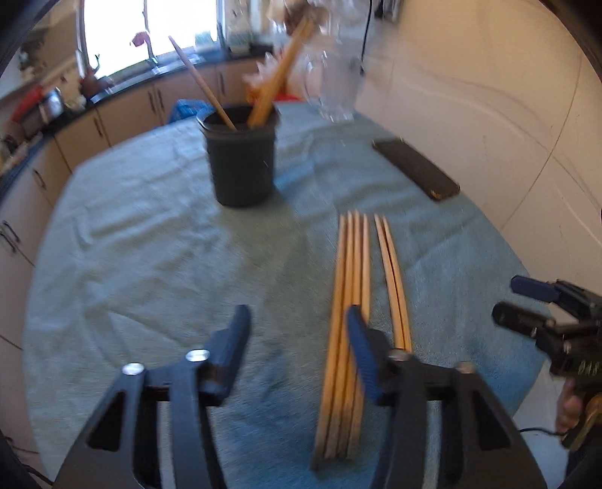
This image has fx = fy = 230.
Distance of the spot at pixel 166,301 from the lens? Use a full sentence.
The depth of the spot at pixel 166,301 is 17.8cm.

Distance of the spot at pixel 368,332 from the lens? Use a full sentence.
The depth of the spot at pixel 368,332 is 9.0cm.

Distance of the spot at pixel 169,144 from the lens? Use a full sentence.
The depth of the spot at pixel 169,144 is 35.2cm.

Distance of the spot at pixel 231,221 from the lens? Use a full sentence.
The depth of the spot at pixel 231,221 is 23.8cm.

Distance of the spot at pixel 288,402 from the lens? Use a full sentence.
The depth of the spot at pixel 288,402 is 13.9cm.

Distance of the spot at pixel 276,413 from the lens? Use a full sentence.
The depth of the spot at pixel 276,413 is 13.3cm.

